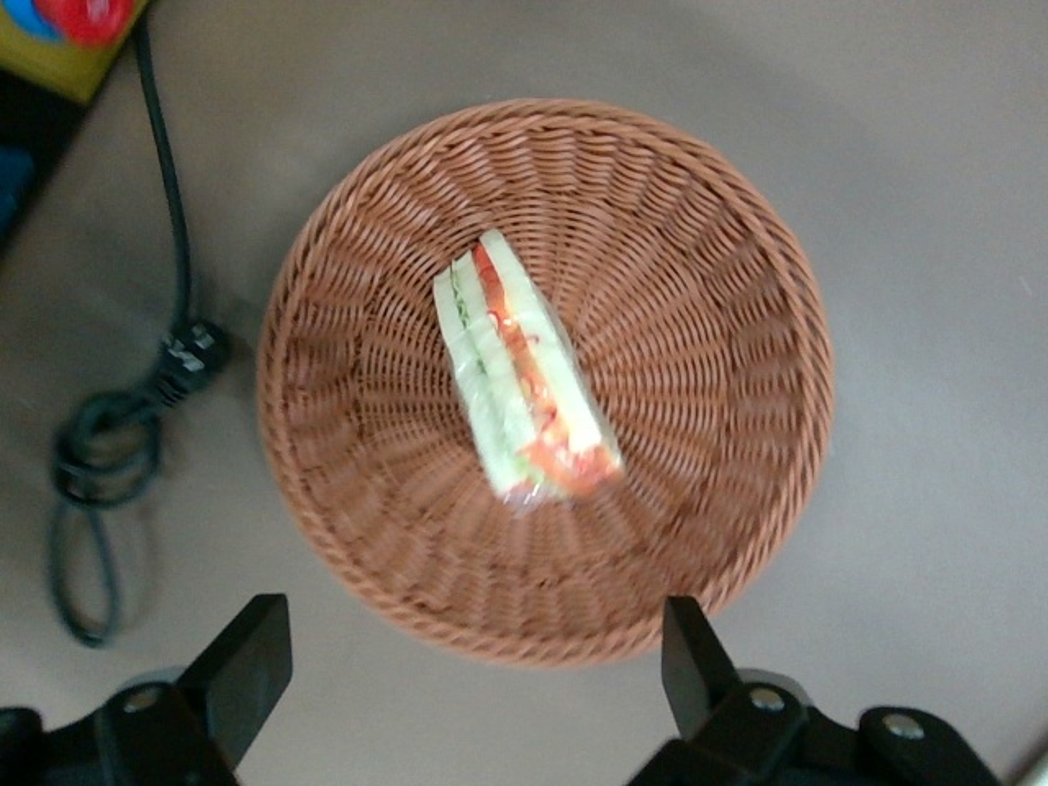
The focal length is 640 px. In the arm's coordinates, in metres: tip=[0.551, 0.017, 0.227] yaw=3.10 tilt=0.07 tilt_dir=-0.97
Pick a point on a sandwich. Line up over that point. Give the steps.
Sandwich: at (519, 393)
Spot straight below the gripper: (506, 510)
Offset right in the image: about 0.005 m
Offset up in the image: about 0.043 m
Image right, in the arm's axes = (cos(yaw), sin(yaw)) = (cos(3.10), sin(3.10)) = (-0.999, 0.042)
Image up, in the arm's axes = (-sin(yaw), cos(yaw)) = (-0.042, -0.999)
Move = offset right * image right + offset up * image up = 0.005 * (-0.999, 0.042) + 0.043 * (-0.042, -0.999) = (-0.007, -0.043) m
Goal = tip + move = (0.551, 0.017) + (-0.007, -0.043) = (0.544, -0.026) m
Distance to move = sqrt((-0.007)^2 + (-0.043)^2) = 0.044 m
Lined up to begin with (within 0.02 m)? 0.044 >= 0.02, so no
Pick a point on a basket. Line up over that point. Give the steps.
Basket: at (706, 248)
Spot straight below the gripper: (506, 510)
Offset right in the image: about 0.102 m
Offset up in the image: about 0.112 m
Image right, in the arm's axes = (cos(yaw), sin(yaw)) = (cos(3.10), sin(3.10)) = (-0.999, 0.042)
Image up, in the arm's axes = (-sin(yaw), cos(yaw)) = (-0.042, -0.999)
Move = offset right * image right + offset up * image up = 0.102 * (-0.999, 0.042) + 0.112 * (-0.042, -0.999) = (-0.107, -0.108) m
Goal = tip + move = (0.551, 0.017) + (-0.107, -0.108) = (0.444, -0.091) m
Distance to move = sqrt((-0.107)^2 + (-0.108)^2) = 0.152 m
Lined up to begin with (within 0.02 m)? 0.152 >= 0.02, so no
